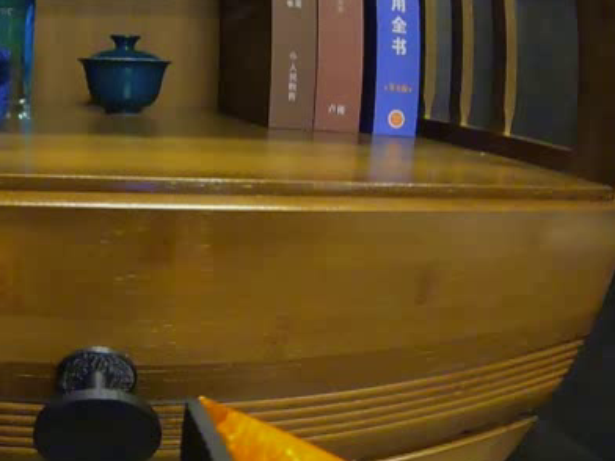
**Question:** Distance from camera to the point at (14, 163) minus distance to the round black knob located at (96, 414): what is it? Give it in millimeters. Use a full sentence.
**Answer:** The range offset of the point at (14, 163) beyond the round black knob located at (96, 414) is 29 mm.

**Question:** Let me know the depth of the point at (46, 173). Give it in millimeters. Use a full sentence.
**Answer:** From where the picture was taken, the point at (46, 173) is about 144 mm away.

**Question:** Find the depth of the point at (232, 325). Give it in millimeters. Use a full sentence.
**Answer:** Measured from the camera, the point at (232, 325) is 174 mm away.

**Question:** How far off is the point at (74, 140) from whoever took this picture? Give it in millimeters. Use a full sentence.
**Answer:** Along the camera's viewing axis, the point at (74, 140) is 217 mm out.

